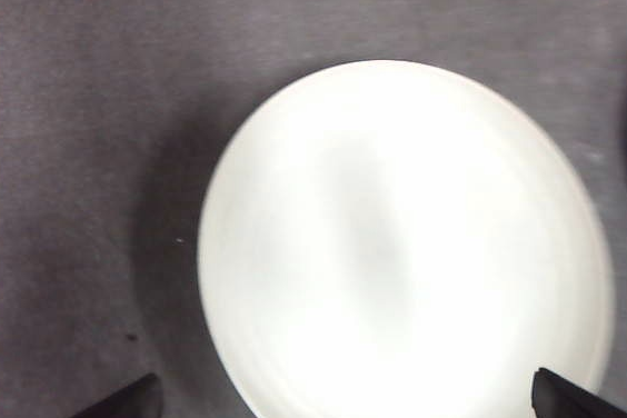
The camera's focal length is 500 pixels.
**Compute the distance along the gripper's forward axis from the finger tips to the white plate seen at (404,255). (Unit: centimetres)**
13.8 cm.

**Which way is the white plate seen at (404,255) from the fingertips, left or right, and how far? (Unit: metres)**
Right by 0.027 m.

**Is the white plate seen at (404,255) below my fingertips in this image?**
No.

